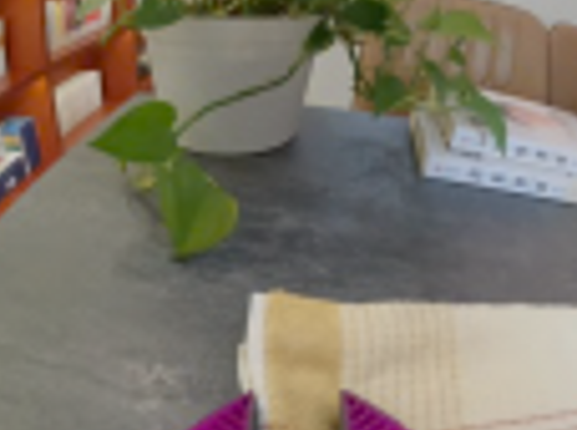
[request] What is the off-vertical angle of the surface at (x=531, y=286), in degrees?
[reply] approximately 90°
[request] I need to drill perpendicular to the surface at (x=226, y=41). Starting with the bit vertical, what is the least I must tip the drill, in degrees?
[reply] approximately 76°
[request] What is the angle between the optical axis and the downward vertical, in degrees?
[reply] approximately 56°
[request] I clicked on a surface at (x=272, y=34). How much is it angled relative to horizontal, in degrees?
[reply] approximately 75°
